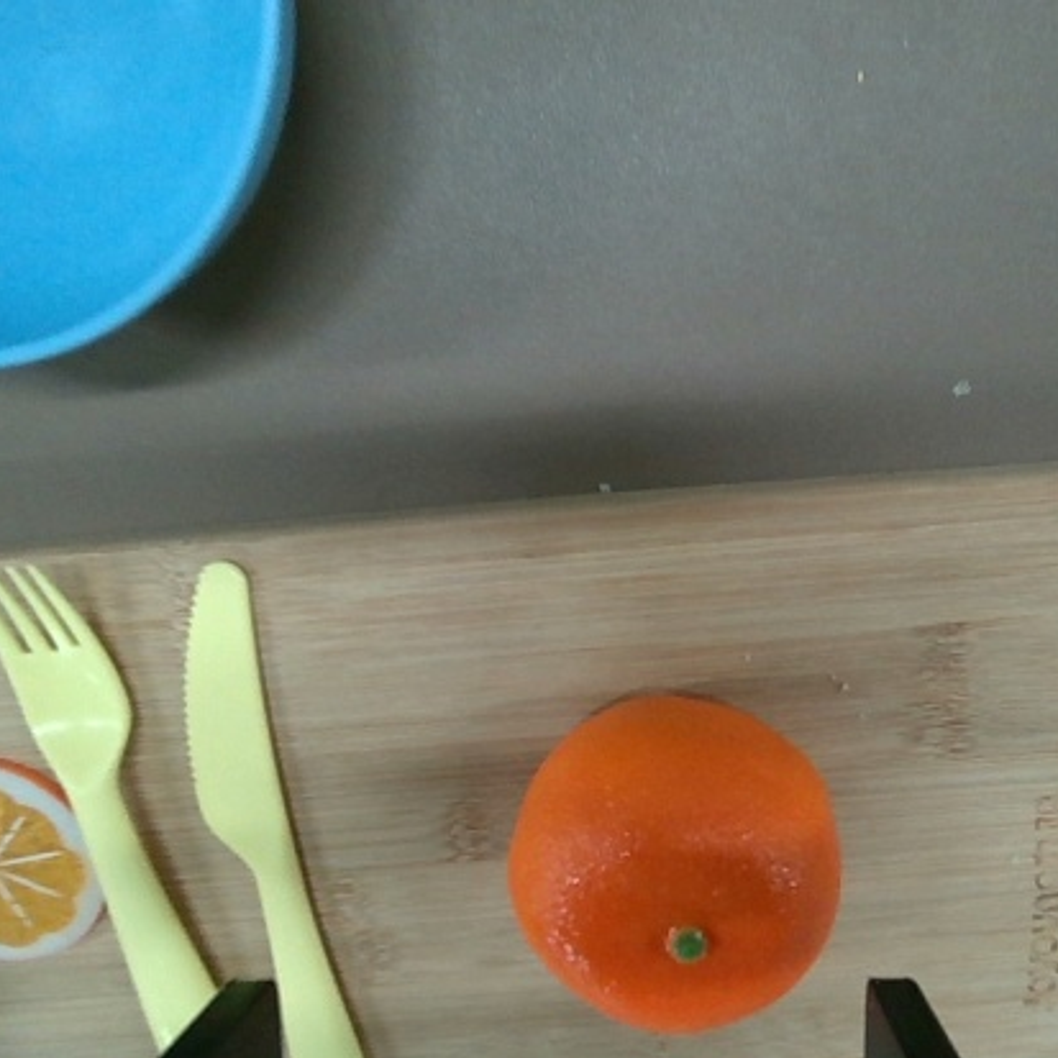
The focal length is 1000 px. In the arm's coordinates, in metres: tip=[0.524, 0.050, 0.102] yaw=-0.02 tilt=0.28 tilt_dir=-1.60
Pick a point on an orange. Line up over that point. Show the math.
Orange: pixel (672, 846)
Spot straight below the gripper: (588, 852)
Gap right in the picture: about 0.017 m
Gap up in the picture: about 0.002 m
Picture right, in the arm's axes = (cos(yaw), sin(yaw)) = (cos(-0.02), sin(-0.02)) = (1.000, -0.020)
Picture up, in the arm's axes = (-sin(yaw), cos(yaw)) = (0.020, 1.000)
Move = gap right * picture right + gap up * picture up = 0.017 * (1.000, -0.020) + 0.002 * (0.020, 1.000) = (0.017, 0.002) m
New position = tip + move = (0.524, 0.050) + (0.017, 0.002) = (0.541, 0.052) m
Length of the move = sqrt(0.017^2 + 0.002^2) = 0.017 m
Lined up to begin with (within 0.02 m)? 0.017 < 0.02, so yes
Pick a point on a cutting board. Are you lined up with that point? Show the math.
Cutting board: pixel (951, 634)
Spot straight below the gripper: (588, 852)
Gap right in the picture: about 0.087 m
Gap up in the picture: about 0.027 m
Picture right, in the arm's axes = (cos(yaw), sin(yaw)) = (cos(-0.02), sin(-0.02)) = (1.000, -0.020)
Picture up, in the arm's axes = (-sin(yaw), cos(yaw)) = (0.020, 1.000)
Move = gap right * picture right + gap up * picture up = 0.087 * (1.000, -0.020) + 0.027 * (0.020, 1.000) = (0.088, 0.025) m
New position = tip + move = (0.524, 0.050) + (0.088, 0.025) = (0.612, 0.075) m
Length of the move = sqrt(0.088^2 + 0.025^2) = 0.091 m
Lined up (within 0.02 m)? 0.091 >= 0.02, so no
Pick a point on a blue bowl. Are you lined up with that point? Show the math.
Blue bowl: pixel (29, 165)
Spot straight below the gripper: (588, 852)
Gap right in the picture: about -0.114 m
Gap up in the picture: about 0.136 m
Picture right, in the arm's axes = (cos(yaw), sin(yaw)) = (cos(-0.02), sin(-0.02)) = (1.000, -0.020)
Picture up, in the arm's axes = (-sin(yaw), cos(yaw)) = (0.020, 1.000)
Move = gap right * picture right + gap up * picture up = -0.114 * (1.000, -0.020) + 0.136 * (0.020, 1.000) = (-0.111, 0.138) m
New position = tip + move = (0.524, 0.050) + (-0.111, 0.138) = (0.413, 0.188) m
Length of the move = sqrt((-0.111)^2 + 0.138^2) = 0.177 m
Lined up (within 0.02 m)? 0.177 >= 0.02, so no
